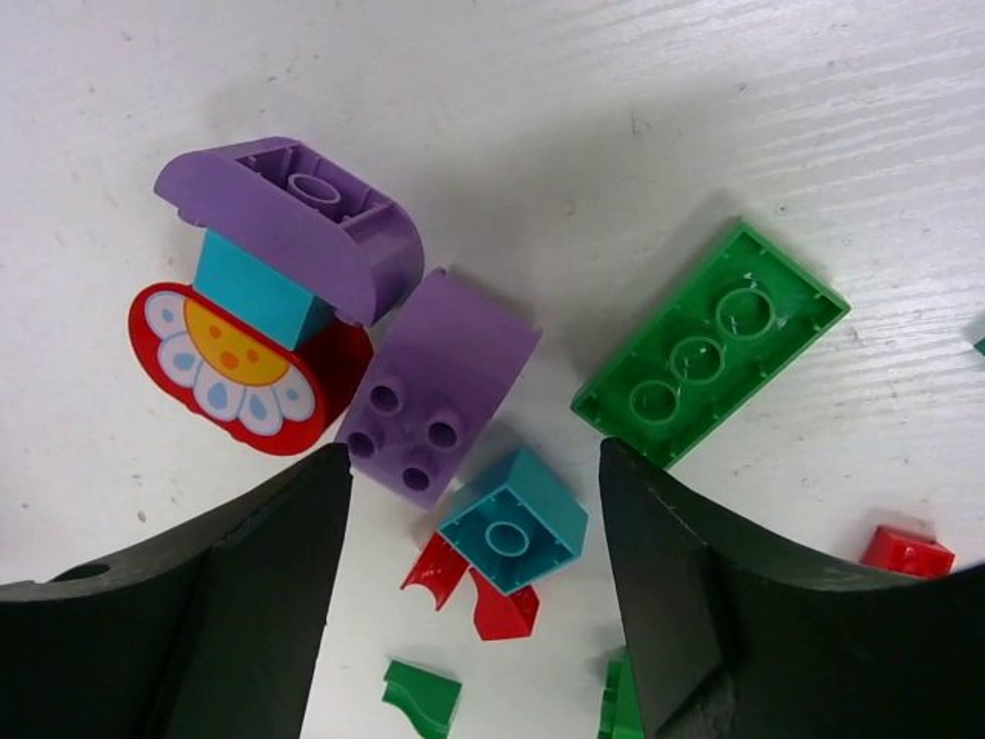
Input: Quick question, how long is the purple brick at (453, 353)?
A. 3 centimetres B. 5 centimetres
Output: B. 5 centimetres
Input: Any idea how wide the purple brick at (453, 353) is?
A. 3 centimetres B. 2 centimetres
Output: A. 3 centimetres
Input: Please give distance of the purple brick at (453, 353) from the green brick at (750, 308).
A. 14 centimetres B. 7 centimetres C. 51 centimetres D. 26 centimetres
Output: B. 7 centimetres
